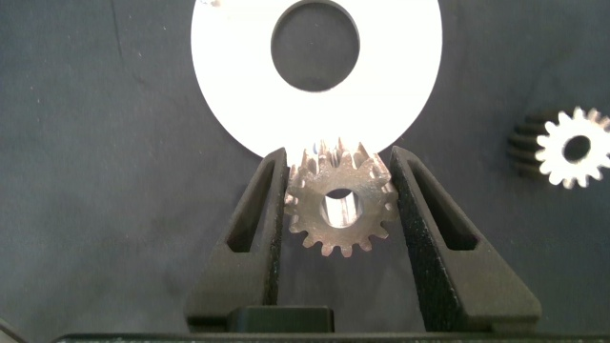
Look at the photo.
- Which has more distance from the camera: the silvery planetary gear @ (338,205) or pixel (235,301)?
- The silvery planetary gear @ (338,205)
- Depth-wise, which is further back, pixel (328,176) or pixel (517,27)?
- Pixel (517,27)
- What's the depth of pixel (131,27) in this frame in m?
- About 0.178 m
- Need depth of pixel (528,100) from the camera. Report lengths in m.
- About 0.180 m
- Please give distance of pixel (528,100) from the silvery planetary gear @ (338,205). Report lengths in m.
- About 0.142 m
- In this picture, how far from the camera is pixel (243,69) in m?
- About 0.174 m
- how about pixel (83,191), is it farther than 0.29 m from the camera
- No
